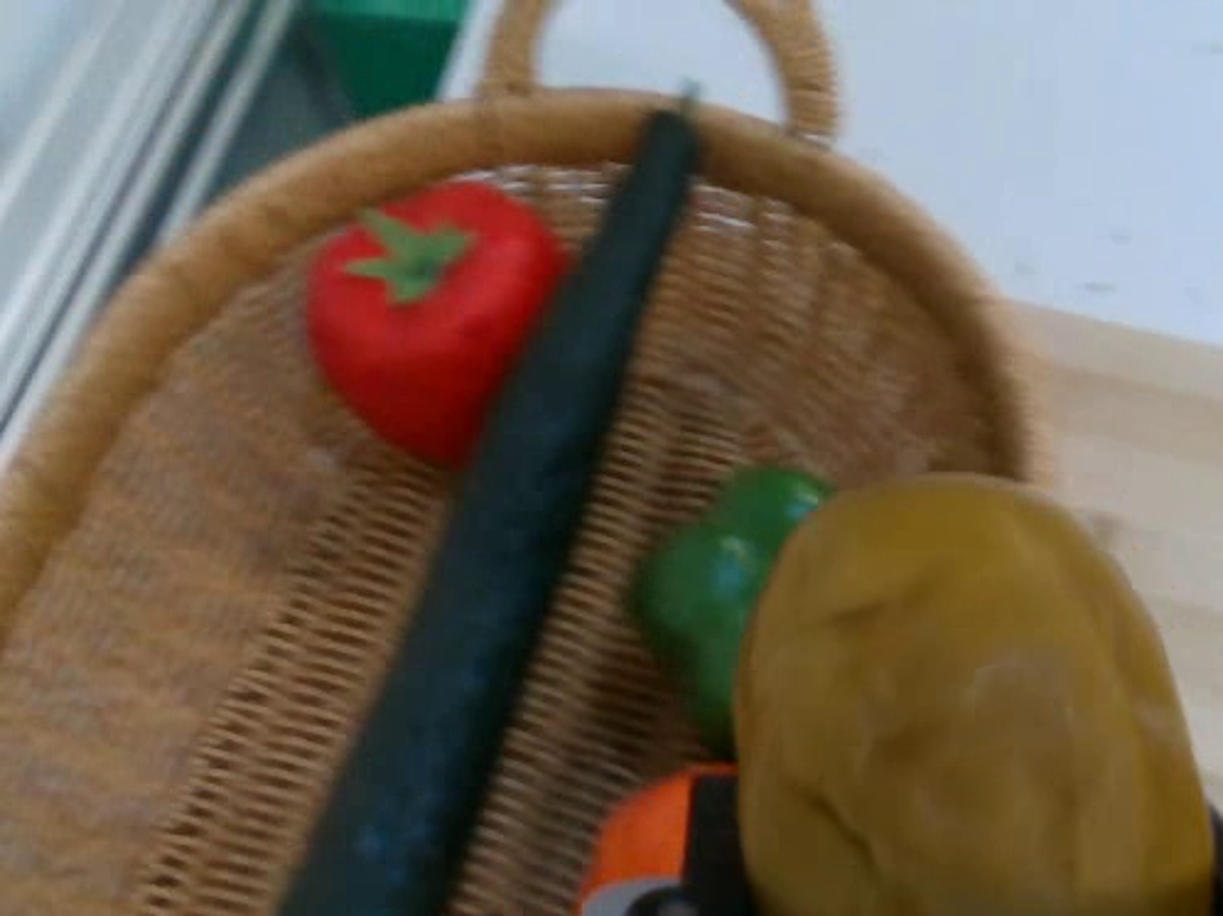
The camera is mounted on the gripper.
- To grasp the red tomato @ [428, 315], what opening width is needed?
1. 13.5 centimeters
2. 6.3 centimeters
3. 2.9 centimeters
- 2. 6.3 centimeters
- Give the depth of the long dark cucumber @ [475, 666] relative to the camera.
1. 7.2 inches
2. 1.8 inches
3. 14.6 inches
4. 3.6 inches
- 3. 14.6 inches
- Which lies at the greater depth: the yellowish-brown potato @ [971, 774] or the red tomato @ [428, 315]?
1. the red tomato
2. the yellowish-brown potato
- 1. the red tomato
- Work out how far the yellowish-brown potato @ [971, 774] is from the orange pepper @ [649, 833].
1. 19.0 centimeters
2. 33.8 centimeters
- 1. 19.0 centimeters
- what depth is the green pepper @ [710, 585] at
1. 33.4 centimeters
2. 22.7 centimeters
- 1. 33.4 centimeters
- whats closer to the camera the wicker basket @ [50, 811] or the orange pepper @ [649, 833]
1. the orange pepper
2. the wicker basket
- 1. the orange pepper
